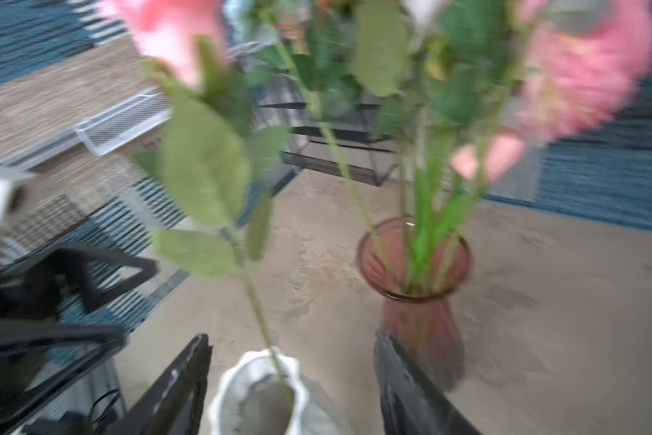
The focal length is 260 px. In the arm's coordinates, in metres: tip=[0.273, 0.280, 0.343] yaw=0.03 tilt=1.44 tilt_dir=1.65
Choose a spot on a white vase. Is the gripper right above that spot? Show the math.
White vase: pixel (248, 377)
Going straight down, the gripper lands: below the picture
Error right in the picture ≈ -0.072 m
Error up in the picture ≈ 0.043 m
Picture right, in the arm's axes = (cos(yaw), sin(yaw)) = (cos(0.03), sin(0.03)) = (1.000, 0.030)
Picture up, in the arm's axes = (-sin(yaw), cos(yaw)) = (-0.030, 1.000)
Move = error right × picture right + error up × picture up = -0.072 × (1.000, 0.030) + 0.043 × (-0.030, 1.000) = (-0.073, 0.041) m
Target = tip + move = (0.273, 0.280) + (-0.073, 0.041) = (0.200, 0.321) m
Length of the move = √((-0.073)² + 0.041²) = 0.084 m
Lined up (within 0.02 m)? 0.084 ≥ 0.02, so no
